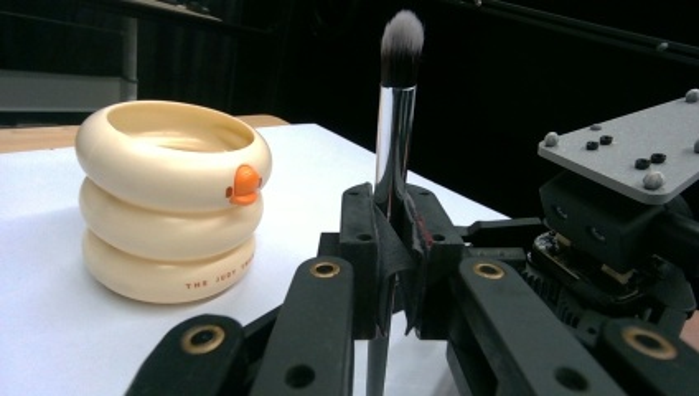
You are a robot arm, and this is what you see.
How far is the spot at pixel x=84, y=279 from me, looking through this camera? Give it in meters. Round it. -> 0.21 m
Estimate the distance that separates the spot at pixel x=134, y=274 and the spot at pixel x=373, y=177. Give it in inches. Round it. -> 13 in
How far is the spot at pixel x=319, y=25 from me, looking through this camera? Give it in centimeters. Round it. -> 145 cm
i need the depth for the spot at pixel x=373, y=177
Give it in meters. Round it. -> 0.49 m
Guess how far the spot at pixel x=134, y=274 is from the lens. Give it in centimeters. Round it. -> 19 cm
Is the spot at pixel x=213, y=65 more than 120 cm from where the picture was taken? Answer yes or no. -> yes
